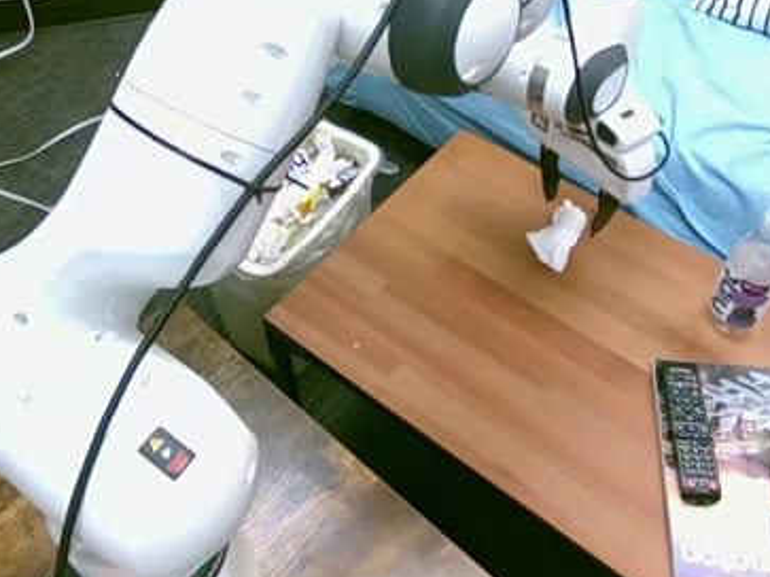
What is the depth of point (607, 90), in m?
0.87
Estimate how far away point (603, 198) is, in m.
1.04
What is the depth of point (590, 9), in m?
0.88
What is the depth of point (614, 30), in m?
0.88
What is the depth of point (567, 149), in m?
1.05
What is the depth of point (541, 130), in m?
1.09
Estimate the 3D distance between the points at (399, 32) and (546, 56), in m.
0.40
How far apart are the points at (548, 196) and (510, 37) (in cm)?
65.9
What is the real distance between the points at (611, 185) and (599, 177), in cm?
2.2
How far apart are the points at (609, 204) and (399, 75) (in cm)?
60.2
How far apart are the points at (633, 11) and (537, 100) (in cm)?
14.4
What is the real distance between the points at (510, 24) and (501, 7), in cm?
1.4
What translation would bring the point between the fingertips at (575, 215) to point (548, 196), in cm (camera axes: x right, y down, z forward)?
-3.4, -2.5, 1.8
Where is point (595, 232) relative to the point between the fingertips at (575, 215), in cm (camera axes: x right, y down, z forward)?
1.5, 2.0, -4.4
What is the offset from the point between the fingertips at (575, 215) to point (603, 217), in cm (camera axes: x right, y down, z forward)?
2.0, 0.0, -6.6
